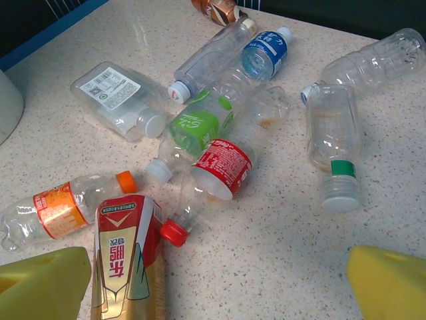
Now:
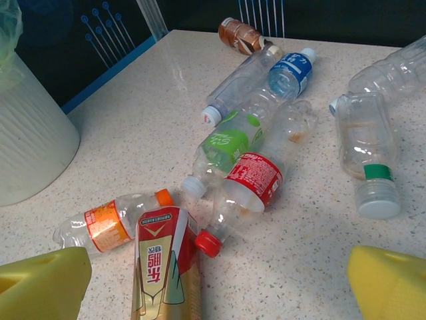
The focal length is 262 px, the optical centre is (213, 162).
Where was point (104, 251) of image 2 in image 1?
[58, 237]
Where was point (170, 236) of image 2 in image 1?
[134, 227]
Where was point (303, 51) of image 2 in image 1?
[279, 30]
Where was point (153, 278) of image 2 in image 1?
[116, 272]
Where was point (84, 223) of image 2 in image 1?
[33, 209]
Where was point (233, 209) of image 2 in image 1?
[200, 195]
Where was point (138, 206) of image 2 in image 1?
[97, 190]
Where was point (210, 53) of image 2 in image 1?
[178, 16]
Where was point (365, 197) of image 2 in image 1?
[330, 192]
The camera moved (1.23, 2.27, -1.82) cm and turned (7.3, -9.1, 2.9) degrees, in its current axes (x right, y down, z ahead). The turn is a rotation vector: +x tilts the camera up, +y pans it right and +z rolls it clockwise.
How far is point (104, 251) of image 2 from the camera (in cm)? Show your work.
Same point in image 1: (58, 237)
Lens distortion: small
Corrected for the turn = (58, 237) rotated by (-7.3, 9.1, -2.9) degrees = (109, 274)
Disparity in y = 274 - 251 = 23 px
Pixels from centre = 274 - 162 = 112 px
Depth = (focal length × move down - pixels from centre × move ahead) / disparity = (262 × 2.27 - 112 × (-1.82)) / 23 = (594.74 - (-203.84)) / 23 = 798.58 / 23 = 34.7 cm
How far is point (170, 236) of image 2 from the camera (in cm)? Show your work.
Same point in image 1: (134, 227)
Lens distortion: small
Corrected for the turn = (134, 227) rotated by (-7.3, 9.1, -2.9) degrees = (180, 264)
Disparity in y = 264 - 236 = 28 px
Pixels from centre = 264 - 162 = 102 px
Depth = (focal length × move down - pixels from centre × move ahead) / disparity = (262 × 2.27 - 102 × (-1.82)) / 28 = (594.74 - (-185.64)) / 28 = 780.38 / 28 = 27.9 cm
